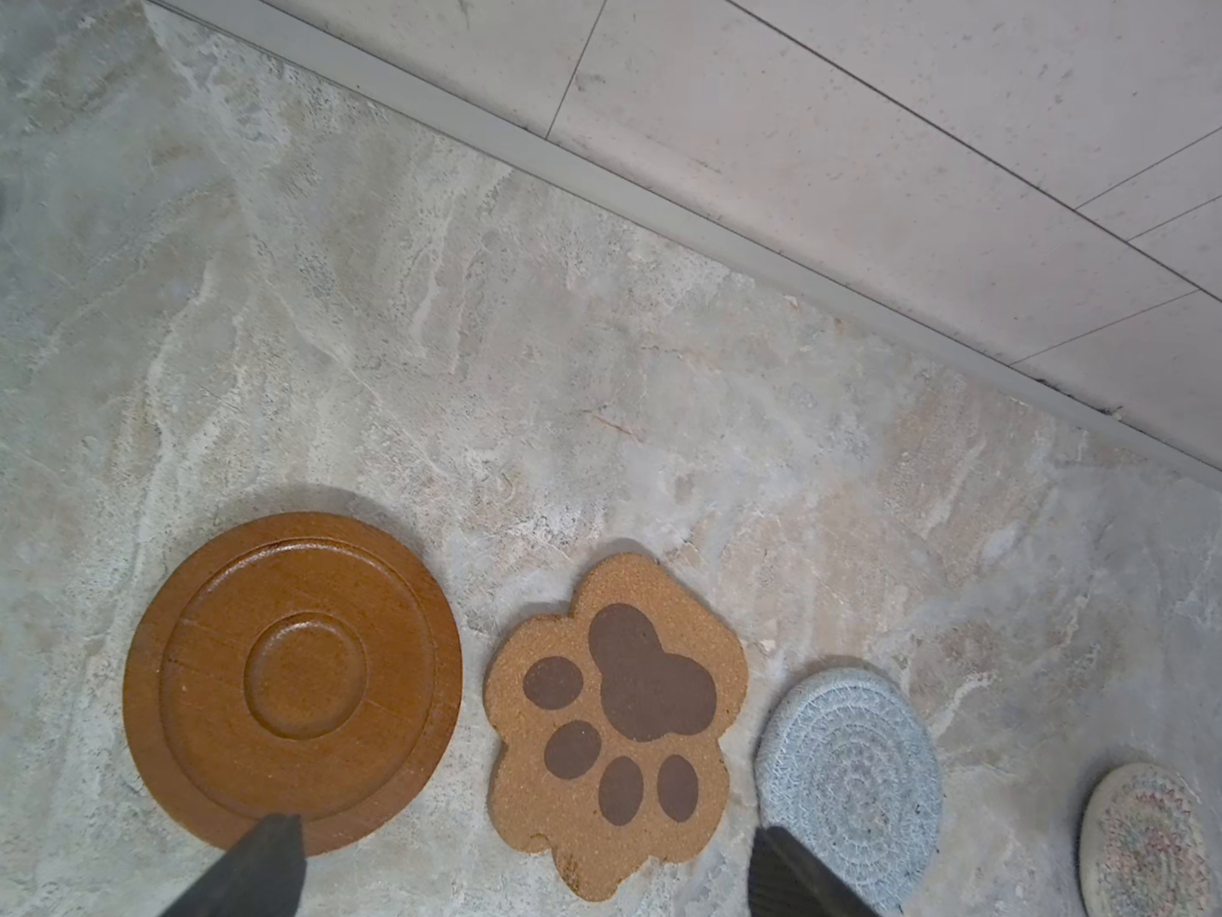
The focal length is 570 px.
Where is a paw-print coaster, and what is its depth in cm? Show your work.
Pixel: (615, 685)
Opposite edges: (511, 846), (717, 619)
Span in the image = sqrt((717 - 511)^2 + (846 - 619)^2) = 307 px
Actual span: about 12.3 cm
Depth = focal length * actual span / span in the image = 570 * 12.3 / 307 = 22.8 cm
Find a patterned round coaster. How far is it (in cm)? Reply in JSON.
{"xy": [848, 782], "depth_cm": 26.9}
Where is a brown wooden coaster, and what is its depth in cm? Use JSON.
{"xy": [295, 664], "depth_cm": 20.2}
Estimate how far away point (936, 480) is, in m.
0.321
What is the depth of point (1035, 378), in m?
0.393
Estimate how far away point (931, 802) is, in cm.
28.2
